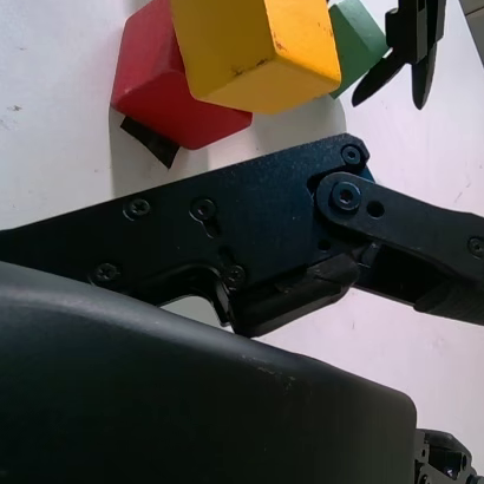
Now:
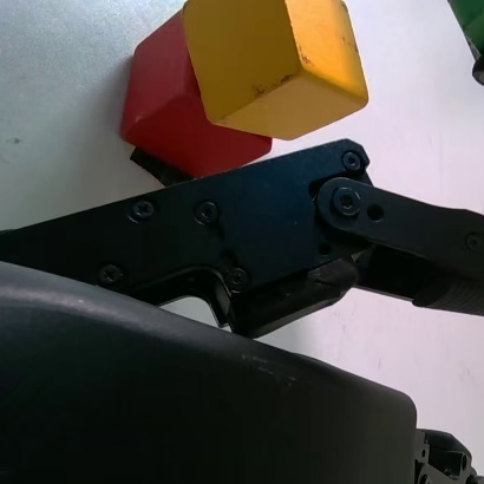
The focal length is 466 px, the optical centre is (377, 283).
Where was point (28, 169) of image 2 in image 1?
[27, 134]
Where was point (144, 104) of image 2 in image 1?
[134, 77]
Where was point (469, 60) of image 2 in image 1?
[466, 32]
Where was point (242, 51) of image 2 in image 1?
[223, 34]
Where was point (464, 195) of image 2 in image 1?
[451, 169]
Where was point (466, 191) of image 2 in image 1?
[453, 165]
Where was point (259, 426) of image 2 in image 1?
on the gripper
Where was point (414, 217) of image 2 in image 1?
on the gripper
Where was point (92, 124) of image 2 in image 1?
[85, 93]
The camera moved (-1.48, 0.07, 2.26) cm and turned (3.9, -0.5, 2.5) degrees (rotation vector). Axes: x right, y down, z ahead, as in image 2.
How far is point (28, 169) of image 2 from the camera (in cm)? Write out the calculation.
Same point in image 1: (27, 134)
Lens distortion: too large to triangulate
Depth by eye ≈ 16.8 cm
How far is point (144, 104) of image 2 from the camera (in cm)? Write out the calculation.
Same point in image 1: (134, 77)
Lens distortion: small
Corrected for the turn = (134, 77) rotated by (-3.9, 0.5, -2.5) degrees = (138, 125)
Parallax in y = 125 - 104 = 21 px
Pixels from centre = 125 - 283 = -158 px
Depth = (focal length × move down - pixels from centre × move ahead) / parallax = (466 × 0.07 - (-158) × 2.26) / 21 = (32.62 - (-357.08)) / 21 = 389.7 / 21 = 18.6 cm
